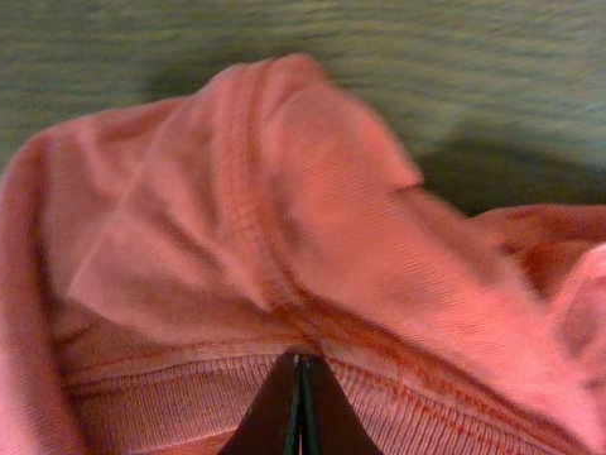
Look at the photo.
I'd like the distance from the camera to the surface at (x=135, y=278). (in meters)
0.116
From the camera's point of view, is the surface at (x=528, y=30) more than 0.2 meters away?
no
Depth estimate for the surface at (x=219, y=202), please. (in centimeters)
11.2
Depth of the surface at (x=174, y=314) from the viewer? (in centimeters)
11.4
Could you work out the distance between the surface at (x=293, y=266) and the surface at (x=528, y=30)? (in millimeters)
99
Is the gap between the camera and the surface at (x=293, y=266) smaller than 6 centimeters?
no
